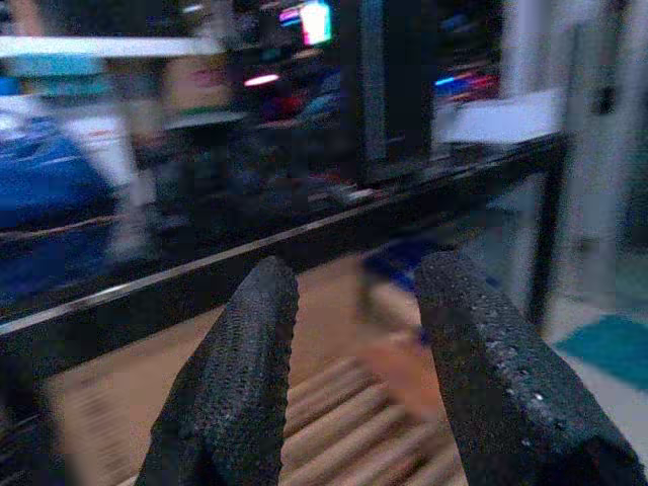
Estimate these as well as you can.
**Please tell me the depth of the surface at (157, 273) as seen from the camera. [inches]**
approx. 19.4 inches

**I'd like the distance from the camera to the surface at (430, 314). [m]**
approx. 0.091 meters

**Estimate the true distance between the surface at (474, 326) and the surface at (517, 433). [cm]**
approx. 1.8 centimeters

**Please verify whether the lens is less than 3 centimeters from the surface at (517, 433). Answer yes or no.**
no

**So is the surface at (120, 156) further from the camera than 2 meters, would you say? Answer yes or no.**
no

